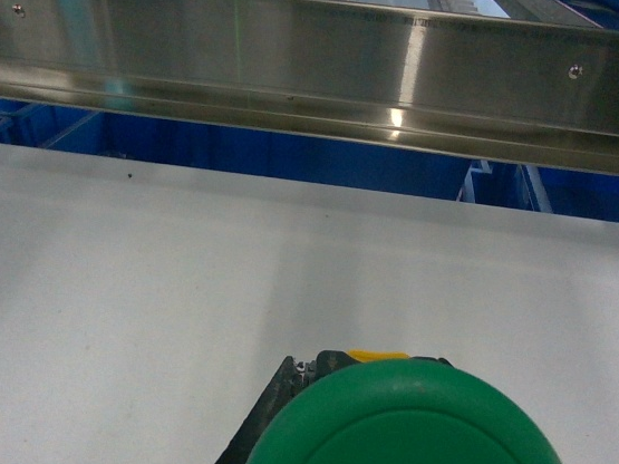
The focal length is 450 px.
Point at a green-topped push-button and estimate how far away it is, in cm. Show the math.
Position in the image: (404, 452)
Edges: (255, 443), (550, 443)
Size in the image = 550 - 255 = 295 px
Actual size ~ 4.6 cm
Depth = focal length * actual size / size in the image = 450 * 4.6 / 295 = 7.0 cm
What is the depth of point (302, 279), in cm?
37.1
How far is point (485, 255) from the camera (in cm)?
40.3
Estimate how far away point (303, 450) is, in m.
0.065
